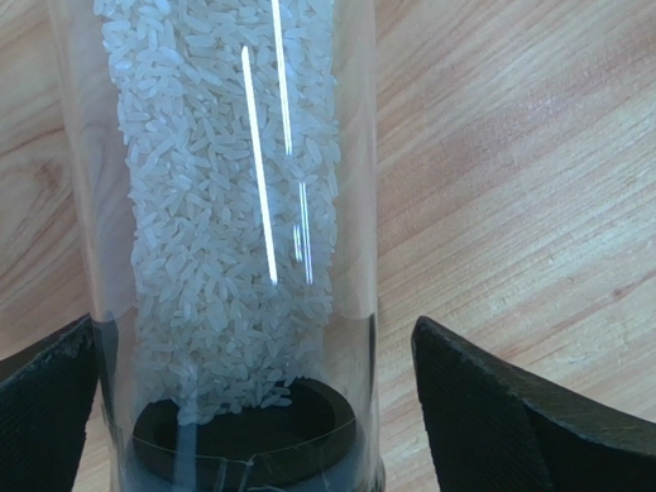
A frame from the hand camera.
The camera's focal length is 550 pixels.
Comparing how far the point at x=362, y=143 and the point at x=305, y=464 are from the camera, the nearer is the point at x=305, y=464.
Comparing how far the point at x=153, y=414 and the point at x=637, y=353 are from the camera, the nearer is the point at x=153, y=414.
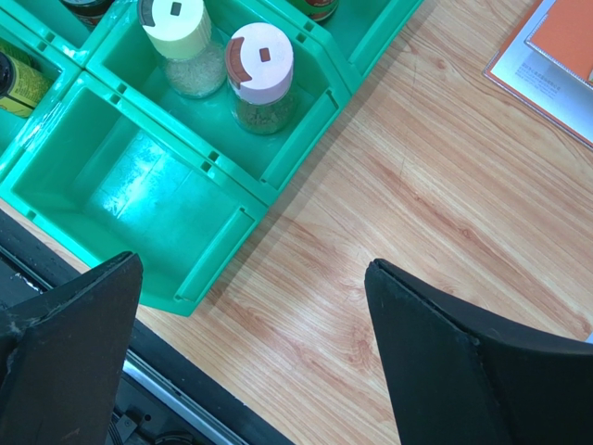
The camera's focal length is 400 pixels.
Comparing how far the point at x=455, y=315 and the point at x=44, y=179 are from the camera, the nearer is the point at x=455, y=315.
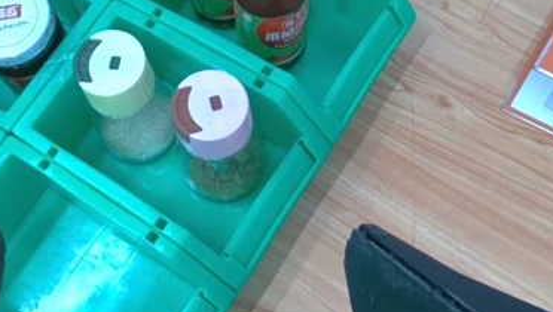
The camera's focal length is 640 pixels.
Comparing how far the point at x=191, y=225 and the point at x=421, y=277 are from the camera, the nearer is the point at x=421, y=277.
